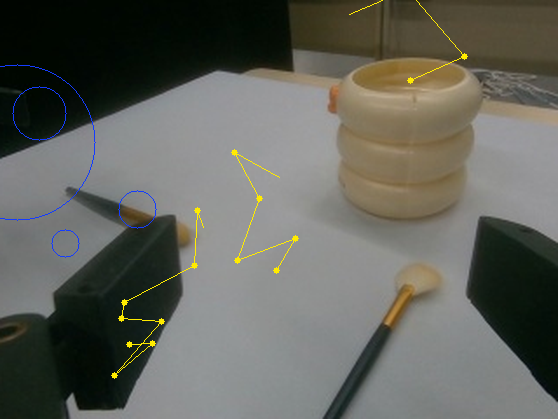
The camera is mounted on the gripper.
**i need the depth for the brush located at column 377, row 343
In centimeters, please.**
~20.8cm

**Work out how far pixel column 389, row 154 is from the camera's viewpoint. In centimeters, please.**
~26.0cm

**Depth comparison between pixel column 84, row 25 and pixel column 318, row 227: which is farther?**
pixel column 84, row 25

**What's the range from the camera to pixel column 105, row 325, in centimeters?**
~6.4cm

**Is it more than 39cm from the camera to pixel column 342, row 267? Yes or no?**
no

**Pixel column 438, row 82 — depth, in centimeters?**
~29.6cm

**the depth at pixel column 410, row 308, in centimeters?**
~23.0cm

